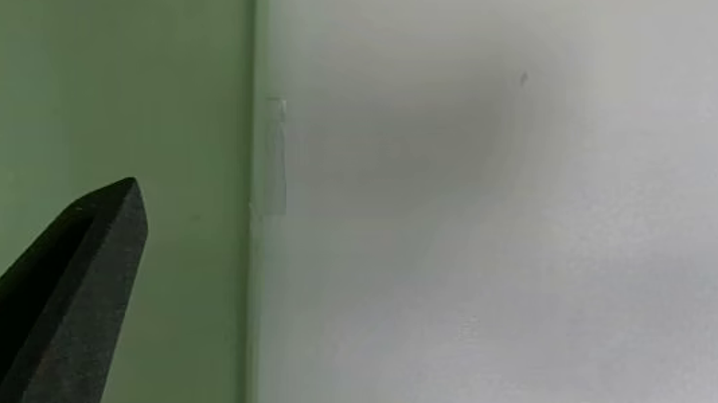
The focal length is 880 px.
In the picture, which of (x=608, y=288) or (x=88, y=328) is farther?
(x=608, y=288)

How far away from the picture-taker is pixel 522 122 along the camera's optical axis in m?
0.231

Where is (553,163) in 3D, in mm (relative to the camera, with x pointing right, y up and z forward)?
(52, 10, 230)

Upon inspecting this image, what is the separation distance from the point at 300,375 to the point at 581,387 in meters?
0.075

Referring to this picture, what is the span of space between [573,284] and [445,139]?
2.03 inches

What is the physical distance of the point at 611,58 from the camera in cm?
23.0

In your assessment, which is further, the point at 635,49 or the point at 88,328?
the point at 635,49

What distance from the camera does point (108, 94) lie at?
0.233m

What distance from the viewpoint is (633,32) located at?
0.754 ft

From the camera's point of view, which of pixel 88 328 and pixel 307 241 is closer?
pixel 88 328

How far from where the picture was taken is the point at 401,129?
23.2cm

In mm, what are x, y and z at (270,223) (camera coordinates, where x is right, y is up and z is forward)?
(-23, -6, 233)

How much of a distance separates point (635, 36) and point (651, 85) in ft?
0.044

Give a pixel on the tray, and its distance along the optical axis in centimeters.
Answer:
[54, 116], 23.4 centimeters

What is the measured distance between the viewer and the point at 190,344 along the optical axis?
0.232 metres

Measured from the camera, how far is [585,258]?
0.230 m

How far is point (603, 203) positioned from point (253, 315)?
0.320ft

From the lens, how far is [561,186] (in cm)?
23.0
